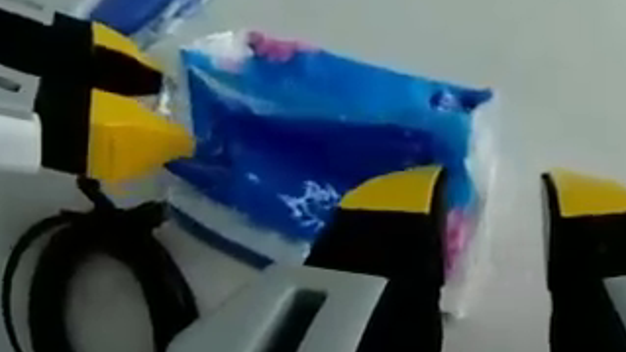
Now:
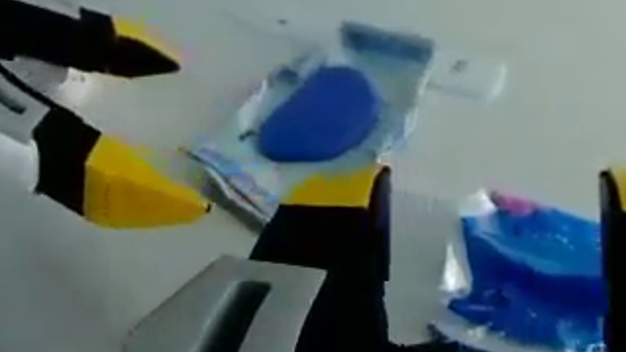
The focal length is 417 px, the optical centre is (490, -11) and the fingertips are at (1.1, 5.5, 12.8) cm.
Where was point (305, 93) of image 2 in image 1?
out of view
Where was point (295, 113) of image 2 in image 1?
out of view
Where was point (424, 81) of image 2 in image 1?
out of view
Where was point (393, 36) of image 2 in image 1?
out of view
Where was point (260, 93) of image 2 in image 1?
out of view
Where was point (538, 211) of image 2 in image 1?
[299, 53]
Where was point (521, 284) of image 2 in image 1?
[250, 136]
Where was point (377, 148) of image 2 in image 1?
[169, 12]
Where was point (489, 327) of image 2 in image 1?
[214, 193]
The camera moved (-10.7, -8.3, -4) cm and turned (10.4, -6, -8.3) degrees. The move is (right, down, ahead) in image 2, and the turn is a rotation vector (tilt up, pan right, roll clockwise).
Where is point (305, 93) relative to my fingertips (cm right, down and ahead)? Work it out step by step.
Match in image 1: out of view, so can't triangulate
Depth by eye ≈ 30.2 cm
Right of the camera ≈ -14.8 cm
Down from the camera ≈ 8.3 cm
Offset = (right, down, depth) - fingertips = (-14.8, 8.3, 30.2) - (1.1, 5.5, 12.8) = (-15.9, 2.8, 17.4) cm
Between the fingers? no
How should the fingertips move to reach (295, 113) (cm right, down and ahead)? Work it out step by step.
Match in image 1: out of view, so can't triangulate
Depth by eye ≈ 28.2 cm
Right of the camera ≈ -14.8 cm
Down from the camera ≈ 9.4 cm
Offset = (right, down, depth) - fingertips = (-14.8, 9.4, 28.2) - (1.1, 5.5, 12.8) = (-15.9, 3.9, 15.4) cm
Between the fingers? no
